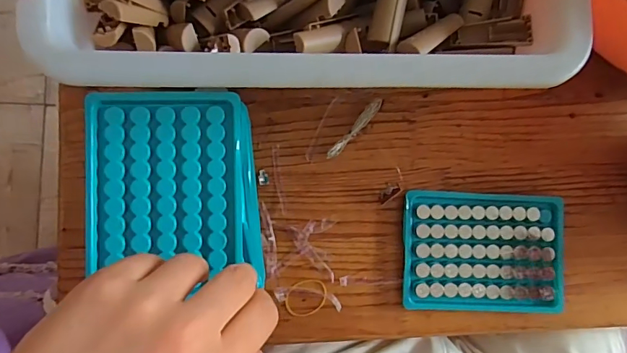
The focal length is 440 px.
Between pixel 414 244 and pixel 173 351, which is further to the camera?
pixel 414 244

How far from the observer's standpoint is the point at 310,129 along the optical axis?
0.37 metres

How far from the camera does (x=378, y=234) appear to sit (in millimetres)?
371

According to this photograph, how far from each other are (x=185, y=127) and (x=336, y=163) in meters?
0.13

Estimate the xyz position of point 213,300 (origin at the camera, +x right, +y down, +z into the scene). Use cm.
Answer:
(-4.2, 5.2, 18.7)

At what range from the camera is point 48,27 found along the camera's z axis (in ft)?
0.79

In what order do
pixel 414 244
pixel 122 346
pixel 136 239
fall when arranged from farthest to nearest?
pixel 414 244, pixel 136 239, pixel 122 346

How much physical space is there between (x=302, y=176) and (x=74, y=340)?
0.766 feet

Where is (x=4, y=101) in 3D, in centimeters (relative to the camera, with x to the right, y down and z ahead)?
(-63.4, -15.3, 91.0)

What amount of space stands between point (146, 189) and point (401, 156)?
208mm

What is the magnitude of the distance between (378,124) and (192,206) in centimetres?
17.4

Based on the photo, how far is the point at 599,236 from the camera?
0.38 m

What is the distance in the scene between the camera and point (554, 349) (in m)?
0.39

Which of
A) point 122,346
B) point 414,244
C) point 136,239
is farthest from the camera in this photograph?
point 414,244

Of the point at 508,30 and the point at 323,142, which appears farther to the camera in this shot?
the point at 323,142

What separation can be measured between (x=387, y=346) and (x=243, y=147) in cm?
23.1

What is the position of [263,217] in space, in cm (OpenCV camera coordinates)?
(-4.1, 3.3, 36.2)

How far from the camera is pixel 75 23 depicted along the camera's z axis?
0.867 ft

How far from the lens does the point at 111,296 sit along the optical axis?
16.6cm

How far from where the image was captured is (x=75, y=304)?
0.16 meters

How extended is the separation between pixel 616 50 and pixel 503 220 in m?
0.16

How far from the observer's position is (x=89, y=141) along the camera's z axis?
0.911 ft

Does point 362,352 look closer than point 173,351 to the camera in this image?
No
